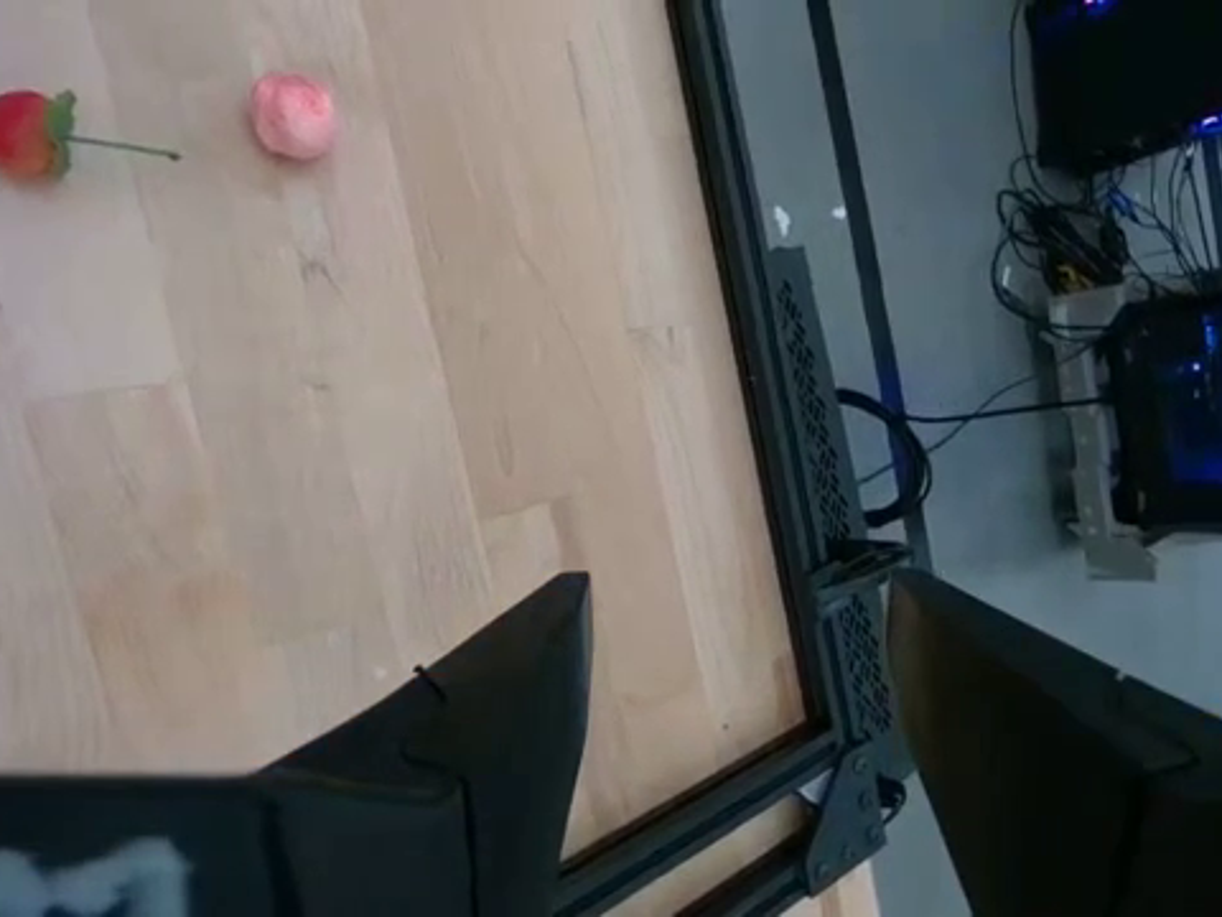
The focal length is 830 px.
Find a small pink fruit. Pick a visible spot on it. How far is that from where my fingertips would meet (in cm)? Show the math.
Where the fingertips would meet: pixel (734, 604), depth ≈ 10.9 cm
Small pink fruit: pixel (294, 113), depth ≈ 29.1 cm
Ahead = object depth − fingertip depth = 29.1 − 10.9 = 18.2 cm
Right of the fingertips ≈ -13.8 cm
Down from the fingertips ≈ -14.3 cm
Distance = √(ahead² + right² + down²) = √(18.2² + (-13.8)² + (-14.3)²) = 26.9 cm
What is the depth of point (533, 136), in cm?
36.9
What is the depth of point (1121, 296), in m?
1.972
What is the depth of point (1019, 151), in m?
2.122
